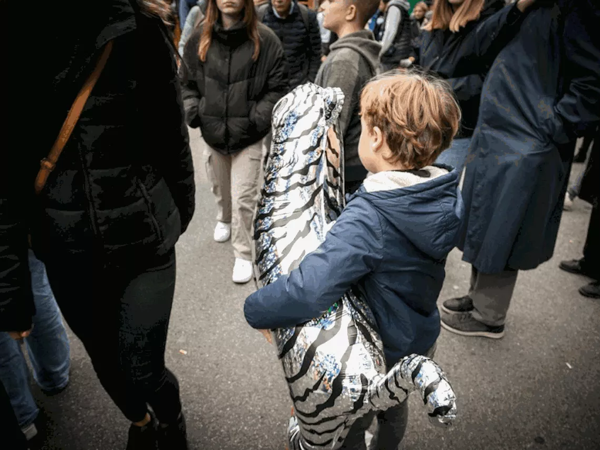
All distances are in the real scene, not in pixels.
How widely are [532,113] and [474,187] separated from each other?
16.1 inches

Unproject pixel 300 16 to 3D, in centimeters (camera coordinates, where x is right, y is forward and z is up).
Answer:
(0, 396, 198)

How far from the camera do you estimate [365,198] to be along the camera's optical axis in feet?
3.44

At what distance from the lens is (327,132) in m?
1.34

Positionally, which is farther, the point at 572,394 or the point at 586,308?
the point at 586,308

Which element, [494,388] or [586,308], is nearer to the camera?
[494,388]

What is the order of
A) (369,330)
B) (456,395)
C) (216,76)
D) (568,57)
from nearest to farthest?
(369,330) → (568,57) → (456,395) → (216,76)

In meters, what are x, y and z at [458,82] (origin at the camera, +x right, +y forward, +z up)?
(0.83, 2.18, 0.75)

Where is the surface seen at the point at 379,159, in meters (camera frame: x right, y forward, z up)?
(0.22, 1.13, 0.18)

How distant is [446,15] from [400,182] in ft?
5.10

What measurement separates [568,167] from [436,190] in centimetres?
130

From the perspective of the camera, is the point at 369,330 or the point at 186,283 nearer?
the point at 369,330

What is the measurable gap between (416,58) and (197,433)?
4953mm

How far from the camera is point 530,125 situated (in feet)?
6.03

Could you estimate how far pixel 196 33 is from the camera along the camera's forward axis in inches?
97.4

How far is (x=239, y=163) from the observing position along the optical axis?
8.71ft

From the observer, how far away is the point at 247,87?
2470mm

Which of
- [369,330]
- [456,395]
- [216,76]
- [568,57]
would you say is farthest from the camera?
[216,76]

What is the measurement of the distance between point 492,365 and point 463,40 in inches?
66.4

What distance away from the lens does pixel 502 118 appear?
189cm

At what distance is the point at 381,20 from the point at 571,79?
14.4ft

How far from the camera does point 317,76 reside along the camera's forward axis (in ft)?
6.62

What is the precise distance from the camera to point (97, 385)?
205cm
